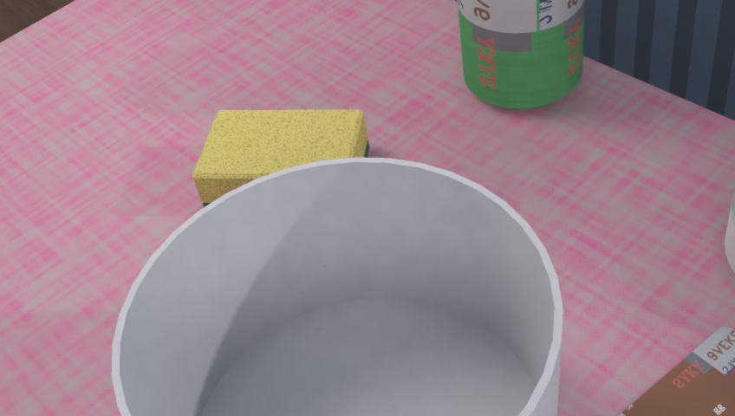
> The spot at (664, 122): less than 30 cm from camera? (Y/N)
N
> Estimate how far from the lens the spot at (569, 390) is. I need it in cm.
43.5
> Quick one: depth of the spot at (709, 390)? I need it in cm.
42.4
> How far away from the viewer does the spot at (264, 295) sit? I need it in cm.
46.0
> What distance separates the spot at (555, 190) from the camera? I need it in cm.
52.4
